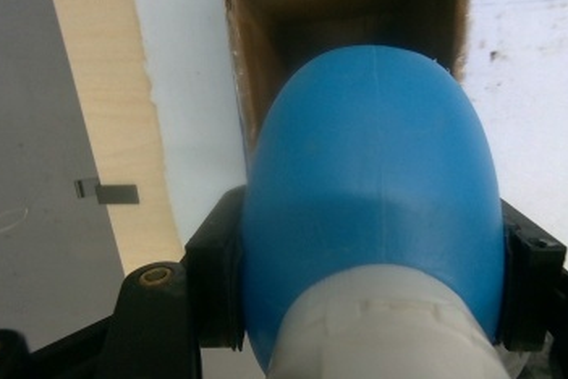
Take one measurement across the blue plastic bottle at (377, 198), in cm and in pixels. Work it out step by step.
True size ≈ 6.0 cm
Edges: (242, 218), (495, 181)
Size in pixels = √((495 − 242)² + (218 − 181)²) = 256 px
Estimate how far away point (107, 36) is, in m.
0.323
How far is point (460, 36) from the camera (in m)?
0.147
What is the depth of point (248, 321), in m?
0.079
